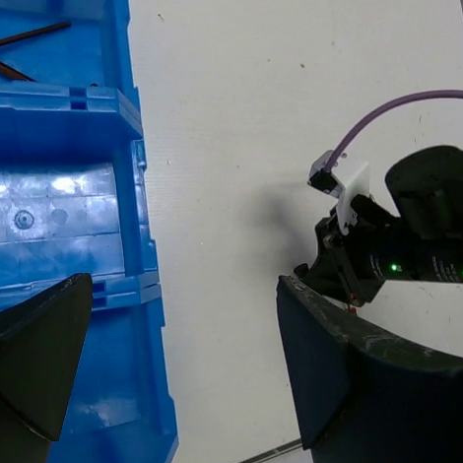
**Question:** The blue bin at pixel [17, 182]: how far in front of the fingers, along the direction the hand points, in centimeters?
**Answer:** 19.8 centimeters.

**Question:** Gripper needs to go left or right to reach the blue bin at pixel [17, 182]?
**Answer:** Left.

